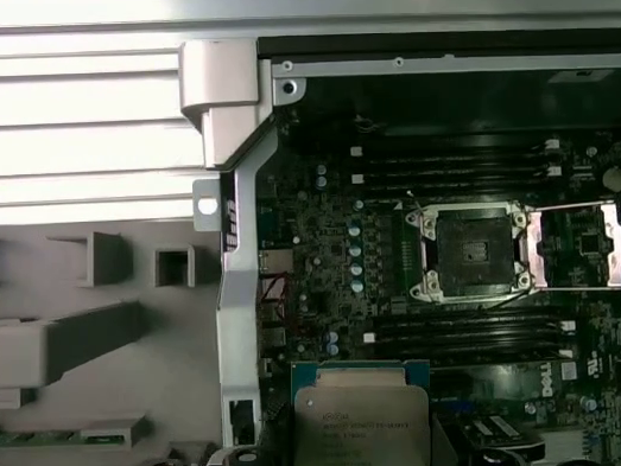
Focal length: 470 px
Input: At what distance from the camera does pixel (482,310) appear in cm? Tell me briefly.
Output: The depth of pixel (482,310) is 34.9 centimeters.
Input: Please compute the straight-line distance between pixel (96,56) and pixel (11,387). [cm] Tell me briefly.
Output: The real-world distance between pixel (96,56) and pixel (11,387) is approximately 26.9 centimeters.
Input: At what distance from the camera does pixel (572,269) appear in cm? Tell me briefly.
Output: Relative to the camera, pixel (572,269) sits at a depth of 35.3 centimeters.
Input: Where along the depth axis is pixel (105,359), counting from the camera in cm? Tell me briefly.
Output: Pixel (105,359) appears at a camera distance of 36.5 centimeters.
